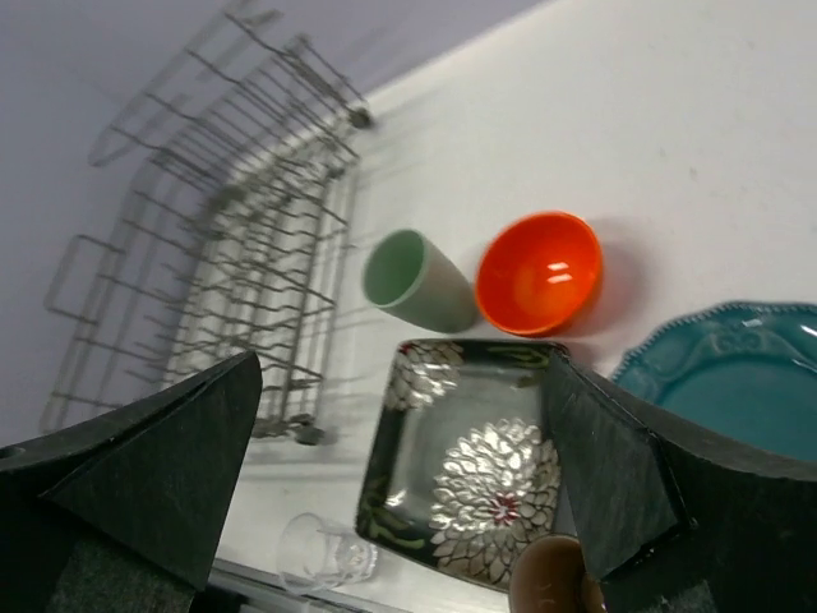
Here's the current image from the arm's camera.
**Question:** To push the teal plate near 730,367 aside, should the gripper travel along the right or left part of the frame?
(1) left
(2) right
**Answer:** 2

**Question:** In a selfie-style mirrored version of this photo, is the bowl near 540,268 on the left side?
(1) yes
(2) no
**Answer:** 1

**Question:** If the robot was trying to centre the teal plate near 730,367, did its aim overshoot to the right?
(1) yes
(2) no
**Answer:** 2

